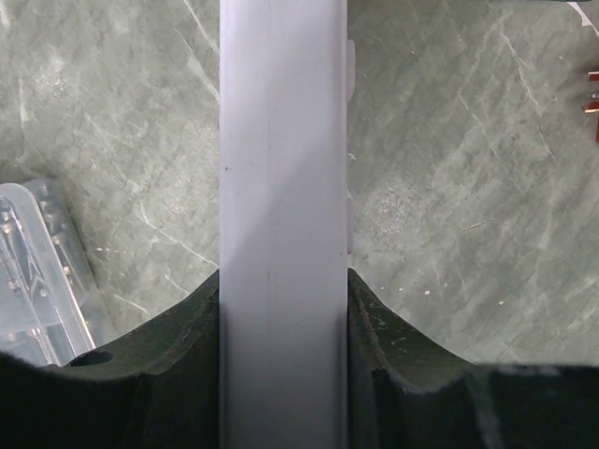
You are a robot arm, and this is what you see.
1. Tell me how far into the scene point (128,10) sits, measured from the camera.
Approximately 22 cm
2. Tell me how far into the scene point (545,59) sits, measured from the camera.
Approximately 22 cm
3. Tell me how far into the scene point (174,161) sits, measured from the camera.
Approximately 24 cm
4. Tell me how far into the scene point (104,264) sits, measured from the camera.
Approximately 26 cm
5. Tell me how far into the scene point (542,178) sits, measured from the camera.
Approximately 24 cm
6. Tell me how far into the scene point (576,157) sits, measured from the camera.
Approximately 24 cm
